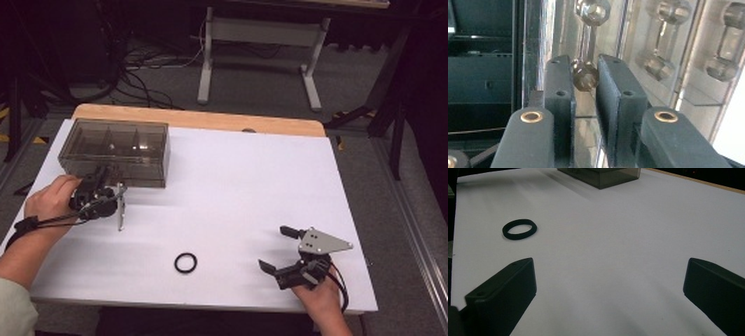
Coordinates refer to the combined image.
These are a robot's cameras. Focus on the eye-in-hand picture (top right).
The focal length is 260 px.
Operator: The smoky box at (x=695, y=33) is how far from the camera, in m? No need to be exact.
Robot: 0.13 m, roughly.
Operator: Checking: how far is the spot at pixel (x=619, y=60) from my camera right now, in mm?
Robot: Depth: 103 mm.
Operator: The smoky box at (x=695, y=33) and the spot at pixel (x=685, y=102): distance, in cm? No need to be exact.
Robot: Somewhere around 3 cm.
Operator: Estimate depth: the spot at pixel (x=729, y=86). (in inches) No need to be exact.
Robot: Close to 6 in.
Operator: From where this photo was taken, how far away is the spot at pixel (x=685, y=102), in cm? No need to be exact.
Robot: 13 cm, roughly.
